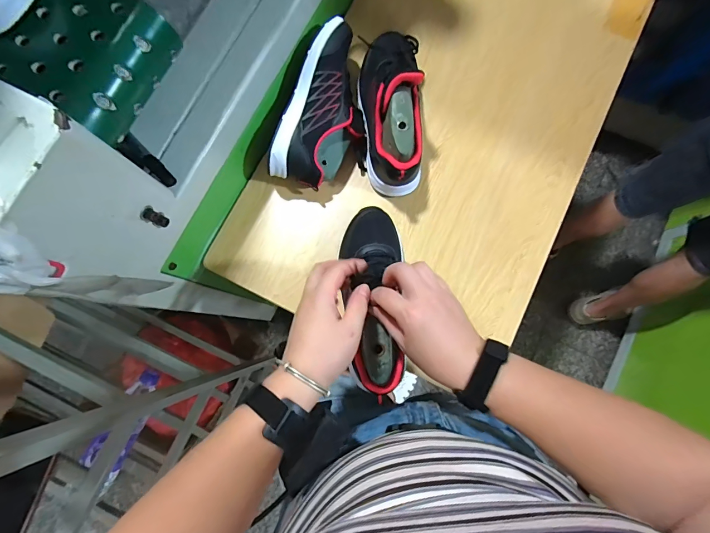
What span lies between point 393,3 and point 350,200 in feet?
1.169

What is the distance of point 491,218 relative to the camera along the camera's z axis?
22.36 inches

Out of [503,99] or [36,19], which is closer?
[36,19]

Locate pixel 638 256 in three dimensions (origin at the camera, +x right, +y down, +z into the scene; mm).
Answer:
(1054, -36, 1339)

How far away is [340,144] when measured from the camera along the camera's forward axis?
544 millimetres

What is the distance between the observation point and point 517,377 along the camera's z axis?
0.338m

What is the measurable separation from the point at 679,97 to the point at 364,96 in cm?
105.4

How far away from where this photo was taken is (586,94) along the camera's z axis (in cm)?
58.3

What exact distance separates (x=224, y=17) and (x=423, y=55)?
0.320m

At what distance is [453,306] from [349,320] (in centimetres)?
11.0

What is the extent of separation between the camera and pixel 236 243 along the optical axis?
55.6 cm

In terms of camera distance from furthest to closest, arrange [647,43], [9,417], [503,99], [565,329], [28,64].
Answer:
1. [565,329]
2. [647,43]
3. [503,99]
4. [9,417]
5. [28,64]

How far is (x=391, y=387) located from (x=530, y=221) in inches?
13.66

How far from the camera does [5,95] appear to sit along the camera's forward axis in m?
0.279

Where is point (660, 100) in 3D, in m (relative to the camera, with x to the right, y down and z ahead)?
(0.908, -0.493, 1.070)

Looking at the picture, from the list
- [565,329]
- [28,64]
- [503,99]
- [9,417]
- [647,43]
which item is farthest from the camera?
[565,329]

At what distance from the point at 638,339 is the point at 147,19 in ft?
4.754

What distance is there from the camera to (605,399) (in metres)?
0.313

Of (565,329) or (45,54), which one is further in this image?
(565,329)

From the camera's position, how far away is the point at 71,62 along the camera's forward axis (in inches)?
13.33

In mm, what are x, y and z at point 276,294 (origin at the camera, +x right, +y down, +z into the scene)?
(-118, 42, 543)

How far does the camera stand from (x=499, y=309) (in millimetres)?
535

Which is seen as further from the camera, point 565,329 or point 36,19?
point 565,329
